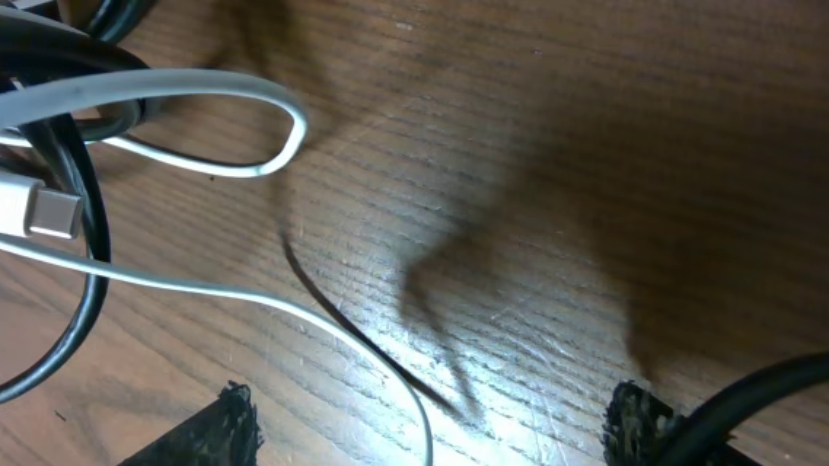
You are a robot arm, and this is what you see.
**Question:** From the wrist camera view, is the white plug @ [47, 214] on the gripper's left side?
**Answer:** Yes.

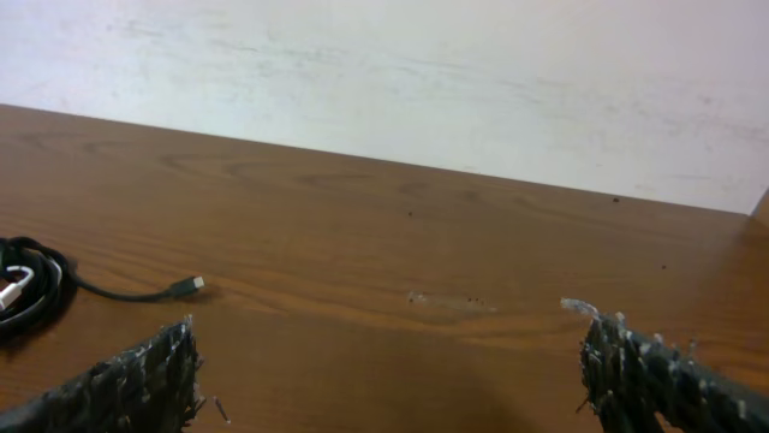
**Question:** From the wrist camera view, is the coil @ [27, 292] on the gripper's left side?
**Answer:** Yes.

